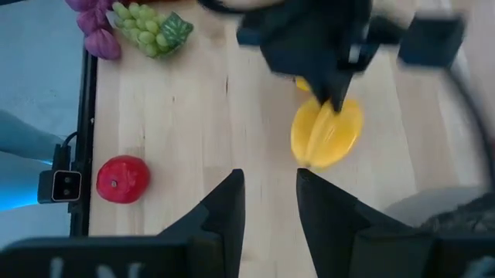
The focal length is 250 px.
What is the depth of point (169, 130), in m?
0.388
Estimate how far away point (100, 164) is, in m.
0.394
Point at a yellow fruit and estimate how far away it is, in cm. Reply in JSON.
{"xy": [326, 133], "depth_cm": 27.4}
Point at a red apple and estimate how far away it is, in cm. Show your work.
Location: (122, 179)
Opposite edges: (123, 155), (123, 203)
Size in pixels = 203 - 155 = 48 px
Physical size ≈ 6.4 cm
Depth = focal length × physical size / size in pixels = 250 × 6.4 / 48 = 33.3 cm
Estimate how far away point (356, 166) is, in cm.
33.1
